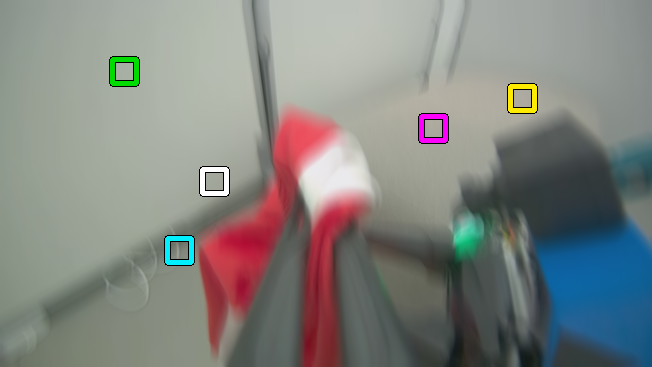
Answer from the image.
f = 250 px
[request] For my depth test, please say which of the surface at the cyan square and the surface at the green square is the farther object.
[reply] The surface at the cyan square
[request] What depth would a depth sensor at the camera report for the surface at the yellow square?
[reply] 69.4 cm
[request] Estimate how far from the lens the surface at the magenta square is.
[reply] 53.8 cm
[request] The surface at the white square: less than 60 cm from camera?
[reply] Nope
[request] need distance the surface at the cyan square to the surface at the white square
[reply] 22.9 cm
